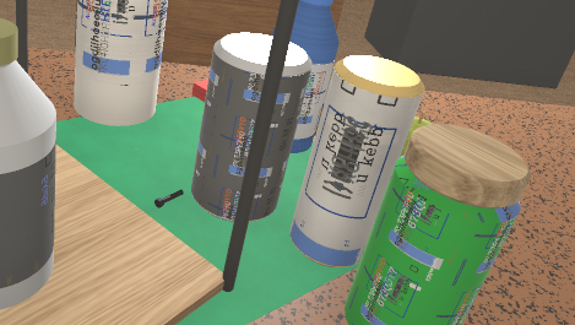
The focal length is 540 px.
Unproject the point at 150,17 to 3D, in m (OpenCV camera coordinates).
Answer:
(-0.112, -0.118, 0.424)

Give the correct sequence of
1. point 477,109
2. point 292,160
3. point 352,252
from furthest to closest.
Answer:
point 477,109 → point 292,160 → point 352,252

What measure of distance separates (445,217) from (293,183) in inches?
7.81

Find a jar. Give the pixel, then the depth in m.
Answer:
(434,243), 0.270 m

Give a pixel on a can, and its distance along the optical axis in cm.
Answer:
[353, 157], 32.5 cm

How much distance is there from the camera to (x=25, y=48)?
0.390m

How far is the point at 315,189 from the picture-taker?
0.348 metres

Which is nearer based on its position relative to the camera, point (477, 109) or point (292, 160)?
point (292, 160)

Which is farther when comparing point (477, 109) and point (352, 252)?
point (477, 109)

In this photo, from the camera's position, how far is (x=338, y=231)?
1.156 feet

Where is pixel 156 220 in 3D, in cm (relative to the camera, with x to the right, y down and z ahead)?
(-9.1, 4.0, 37.0)

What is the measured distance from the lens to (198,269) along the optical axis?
1.085 feet

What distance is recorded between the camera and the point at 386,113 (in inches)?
12.19

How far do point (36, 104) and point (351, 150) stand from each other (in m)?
0.177

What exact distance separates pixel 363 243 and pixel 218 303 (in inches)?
4.09

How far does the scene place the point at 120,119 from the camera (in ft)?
1.510

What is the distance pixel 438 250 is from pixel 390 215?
2.8cm

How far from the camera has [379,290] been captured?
29.9 centimetres

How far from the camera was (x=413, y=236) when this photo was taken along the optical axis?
275 mm
